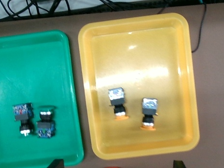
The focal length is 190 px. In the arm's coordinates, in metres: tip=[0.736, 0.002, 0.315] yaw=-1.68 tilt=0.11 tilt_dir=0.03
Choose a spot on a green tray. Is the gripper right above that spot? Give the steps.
Green tray: at (26, 58)
Going straight down, the gripper lands at: (129, 119)
Offset right in the picture ~ -0.264 m
Offset up in the picture ~ 0.160 m
Picture right, in the arm's axes = (cos(yaw), sin(yaw)) = (cos(-1.68), sin(-1.68)) = (-0.109, -0.994)
Picture up, in the arm's axes = (-sin(yaw), cos(yaw)) = (0.994, -0.109)
Move = offset right * picture right + offset up * picture up = -0.264 * (-0.109, -0.994) + 0.160 * (0.994, -0.109) = (0.188, 0.245) m
Target = tip + move = (0.736, 0.002) + (0.188, 0.245) = (0.924, 0.247) m
Distance to move = sqrt(0.188**2 + 0.245**2) = 0.309 m
Lined up (within 0.02 m)? 0.309 >= 0.02, so no
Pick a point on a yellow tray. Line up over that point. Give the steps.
Yellow tray: at (136, 39)
Going straight down, the gripper lands at: (129, 119)
Offset right in the picture ~ 0.020 m
Offset up in the picture ~ 0.205 m
Picture right, in the arm's axes = (cos(yaw), sin(yaw)) = (cos(-1.68), sin(-1.68)) = (-0.109, -0.994)
Picture up, in the arm's axes = (-sin(yaw), cos(yaw)) = (0.994, -0.109)
Move = offset right * picture right + offset up * picture up = 0.020 * (-0.109, -0.994) + 0.205 * (0.994, -0.109) = (0.202, -0.042) m
Target = tip + move = (0.736, 0.002) + (0.202, -0.042) = (0.938, -0.040) m
Distance to move = sqrt(0.202**2 + (-0.042)**2) = 0.206 m
Lined up already (within 0.02 m)? 0.206 >= 0.02, so no
